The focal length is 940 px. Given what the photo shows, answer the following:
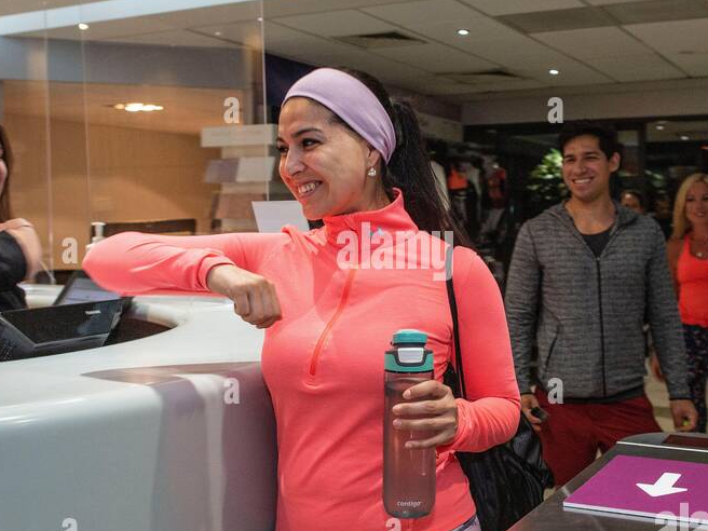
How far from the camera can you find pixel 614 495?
1.25 m

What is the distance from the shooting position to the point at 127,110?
4.54 m

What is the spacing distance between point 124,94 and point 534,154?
6936 millimetres

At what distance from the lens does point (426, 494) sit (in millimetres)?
1343

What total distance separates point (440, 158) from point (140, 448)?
9134 mm

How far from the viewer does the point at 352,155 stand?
58.3 inches

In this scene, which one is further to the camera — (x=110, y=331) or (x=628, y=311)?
(x=628, y=311)

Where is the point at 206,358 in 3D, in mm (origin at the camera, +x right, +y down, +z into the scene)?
(-246, 157, 1587)

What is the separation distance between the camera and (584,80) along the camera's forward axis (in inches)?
359

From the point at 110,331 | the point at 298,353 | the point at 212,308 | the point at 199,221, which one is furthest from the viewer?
the point at 199,221

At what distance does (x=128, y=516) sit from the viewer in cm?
125

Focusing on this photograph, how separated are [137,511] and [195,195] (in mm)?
3276

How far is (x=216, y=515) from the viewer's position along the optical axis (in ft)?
4.69

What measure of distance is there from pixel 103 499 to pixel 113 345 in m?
0.49

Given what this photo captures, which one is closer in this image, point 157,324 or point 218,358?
point 218,358

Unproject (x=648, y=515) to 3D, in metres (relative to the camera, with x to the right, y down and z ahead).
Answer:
(0.38, 0.32, 1.18)

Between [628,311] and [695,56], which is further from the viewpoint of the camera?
[695,56]

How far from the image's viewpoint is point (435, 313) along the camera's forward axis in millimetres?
1460

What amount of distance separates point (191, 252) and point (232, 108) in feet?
8.83

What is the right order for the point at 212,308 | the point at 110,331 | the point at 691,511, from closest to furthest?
1. the point at 691,511
2. the point at 110,331
3. the point at 212,308

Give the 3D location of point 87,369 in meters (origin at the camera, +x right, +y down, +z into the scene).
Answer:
(-0.39, 0.15, 1.41)

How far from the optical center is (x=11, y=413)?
111 cm

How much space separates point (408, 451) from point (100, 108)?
3.63 m
